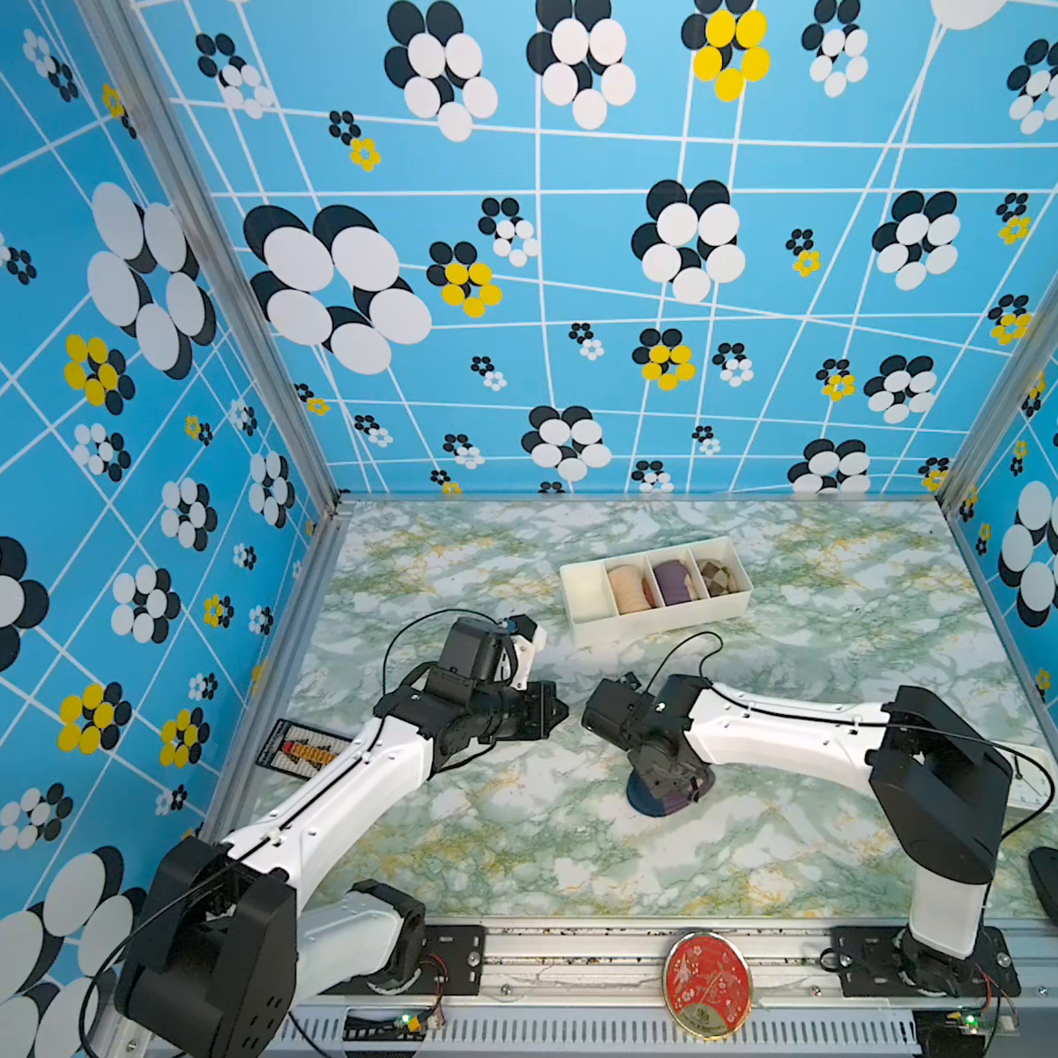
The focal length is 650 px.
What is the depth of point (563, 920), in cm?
79.0
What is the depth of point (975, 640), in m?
1.031
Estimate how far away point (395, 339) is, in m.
1.015
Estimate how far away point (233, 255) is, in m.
0.901
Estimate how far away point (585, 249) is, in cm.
91.8
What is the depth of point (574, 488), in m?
1.257
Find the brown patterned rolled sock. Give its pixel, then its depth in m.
(715, 574), 1.049 m
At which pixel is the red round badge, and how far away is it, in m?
(708, 985), 0.706 m
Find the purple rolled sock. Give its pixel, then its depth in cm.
(671, 575), 104.8 cm
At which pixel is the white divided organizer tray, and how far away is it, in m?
(623, 588), 1.022 m
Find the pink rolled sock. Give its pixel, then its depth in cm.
(631, 594), 101.7 cm
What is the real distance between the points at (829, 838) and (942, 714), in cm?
42.6
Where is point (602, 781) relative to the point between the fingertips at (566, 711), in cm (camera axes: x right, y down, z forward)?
4.7, 10.9, 5.0
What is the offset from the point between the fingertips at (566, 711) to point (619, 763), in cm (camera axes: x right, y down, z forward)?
7.1, 8.9, 6.3
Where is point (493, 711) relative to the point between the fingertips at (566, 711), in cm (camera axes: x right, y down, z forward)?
-7.3, -3.1, -13.2
